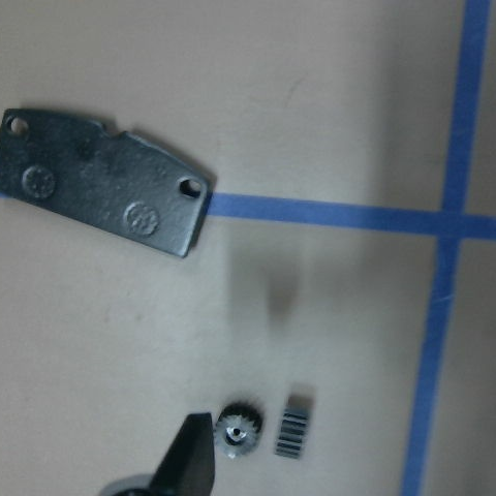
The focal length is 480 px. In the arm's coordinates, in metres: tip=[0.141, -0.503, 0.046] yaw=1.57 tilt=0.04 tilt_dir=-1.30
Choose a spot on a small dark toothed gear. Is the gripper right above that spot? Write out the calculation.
Small dark toothed gear: pixel (237, 433)
Spot straight below the gripper: (352, 361)
Offset right in the image: about -0.053 m
Offset up in the image: about -0.032 m
Image right, in the arm's axes = (cos(yaw), sin(yaw)) = (cos(1.57), sin(1.57)) = (0.001, 1.000)
Image up, in the arm's axes = (-sin(yaw), cos(yaw)) = (-1.000, 0.001)
Move = offset right * image right + offset up * image up = -0.053 * (0.001, 1.000) + (-0.032) * (-1.000, 0.001) = (0.032, -0.053) m
Goal = tip + move = (0.141, -0.503) + (0.032, -0.053) = (0.173, -0.556) m
Length of the move = sqrt(0.032^2 + (-0.053)^2) = 0.062 m
Lined up (within 0.02 m)? 0.062 >= 0.02, so no
